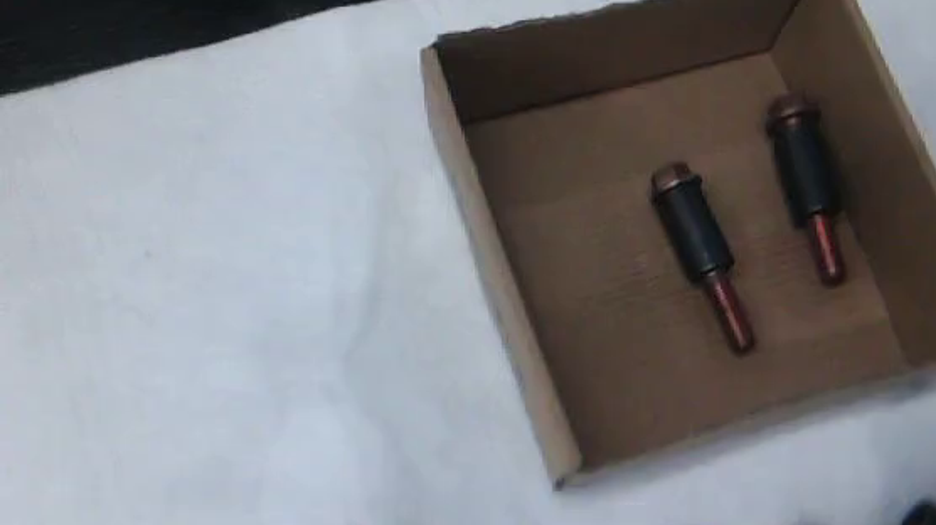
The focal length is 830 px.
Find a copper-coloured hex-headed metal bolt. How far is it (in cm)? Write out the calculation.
Pixel: (694, 229)
Opposite edges: (666, 167), (748, 350)
Apparent span = √((748 - 666)² + (350 - 167)²) = 201 px
True span ≈ 7.5 cm
Distance = focal length · true span / apparent span = 830 · 7.5 / 201 = 31.0 cm
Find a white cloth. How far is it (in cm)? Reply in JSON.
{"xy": [256, 381], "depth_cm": 29.3}
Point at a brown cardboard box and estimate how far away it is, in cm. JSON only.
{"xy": [559, 115], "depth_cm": 32.6}
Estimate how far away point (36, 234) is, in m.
0.30
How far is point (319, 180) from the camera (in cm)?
31.1
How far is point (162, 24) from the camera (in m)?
0.32
